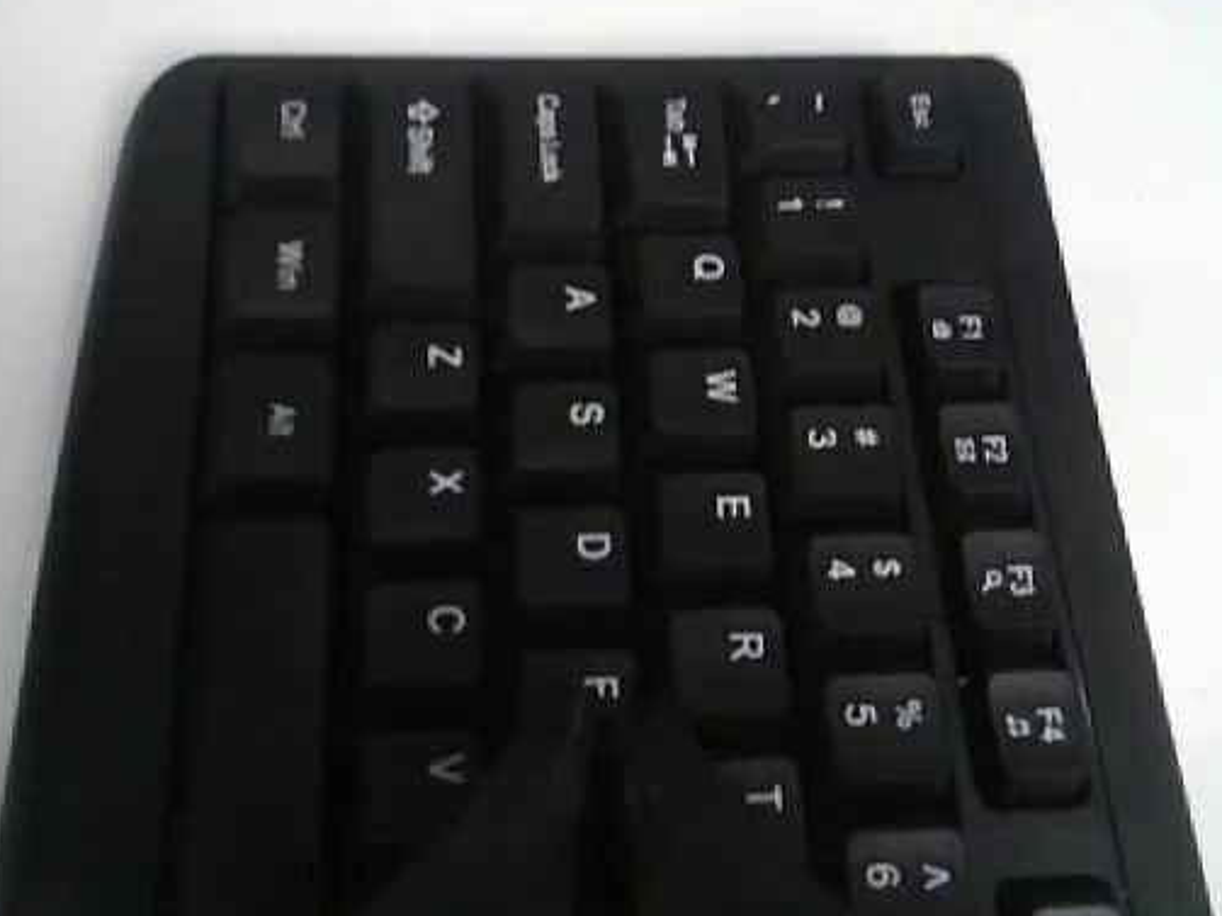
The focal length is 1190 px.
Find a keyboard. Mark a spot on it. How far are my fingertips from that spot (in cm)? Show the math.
Where the fingertips would meet: pixel (599, 838), depth ≈ 12.0 cm
Keyboard: pixel (295, 479), depth ≈ 15.4 cm
Forward = object depth − fingertip depth = 15.4 − 12.0 = 3.4 cm
Right of the fingertips ≈ -3.9 cm
Down from the fingertips ≈ -3.7 cm
Distance = √(forward² + right² + down²) = √(3.4² + (-3.9)² + (-3.7)²) = 6.4 cm
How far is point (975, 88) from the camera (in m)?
0.189
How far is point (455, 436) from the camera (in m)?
0.160
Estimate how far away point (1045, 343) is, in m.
0.173
